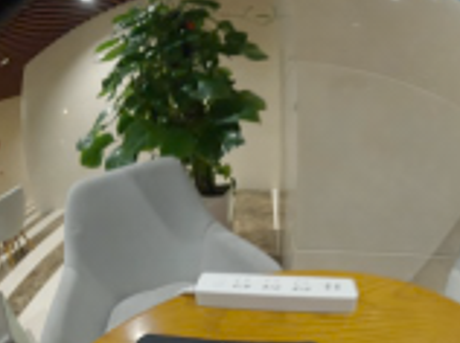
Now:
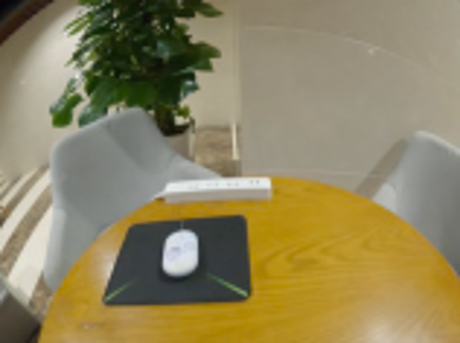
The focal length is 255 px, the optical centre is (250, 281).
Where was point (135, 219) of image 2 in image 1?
[150, 325]
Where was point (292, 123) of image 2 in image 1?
[356, 193]
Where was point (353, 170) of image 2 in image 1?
[417, 251]
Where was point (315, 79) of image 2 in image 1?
[384, 138]
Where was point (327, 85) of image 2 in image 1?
[396, 146]
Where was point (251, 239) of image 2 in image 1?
out of view
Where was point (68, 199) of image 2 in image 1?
[82, 257]
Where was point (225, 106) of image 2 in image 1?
[266, 169]
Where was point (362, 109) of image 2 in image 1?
[431, 176]
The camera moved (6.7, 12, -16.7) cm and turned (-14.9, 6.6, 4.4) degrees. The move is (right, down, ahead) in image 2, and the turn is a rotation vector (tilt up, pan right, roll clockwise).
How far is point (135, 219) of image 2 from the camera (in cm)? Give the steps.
Same point in image 1: (150, 325)
Lens distortion: too large to triangulate
Depth: about 50.2 cm
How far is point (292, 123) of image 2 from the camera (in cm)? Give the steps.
Same point in image 1: (356, 193)
Lens distortion: too large to triangulate
Depth: about 81.9 cm
